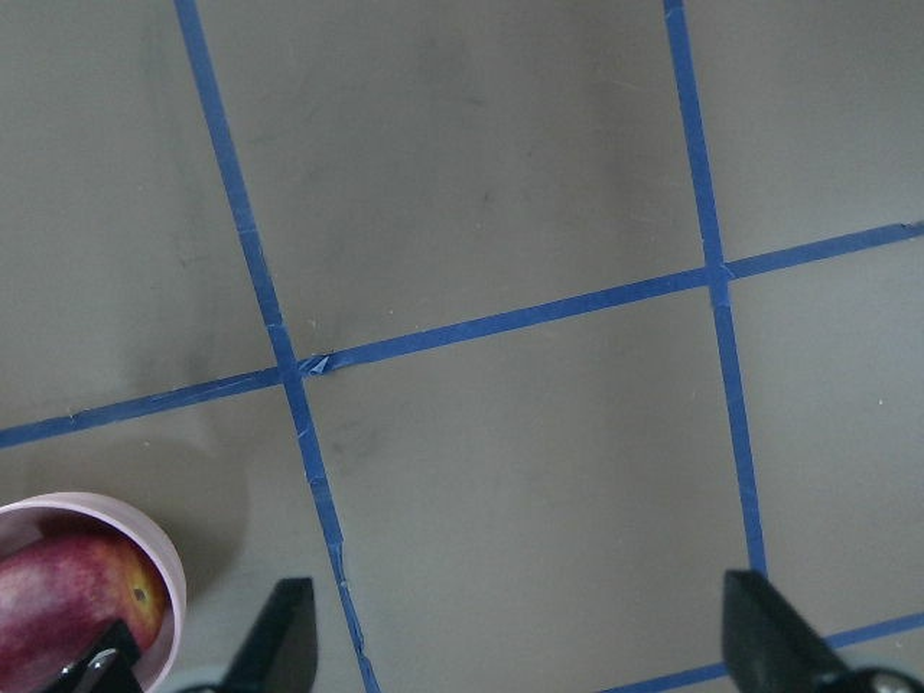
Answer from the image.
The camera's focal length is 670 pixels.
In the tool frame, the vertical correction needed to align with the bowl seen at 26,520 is 0.044 m down.
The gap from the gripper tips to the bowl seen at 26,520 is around 0.283 m.
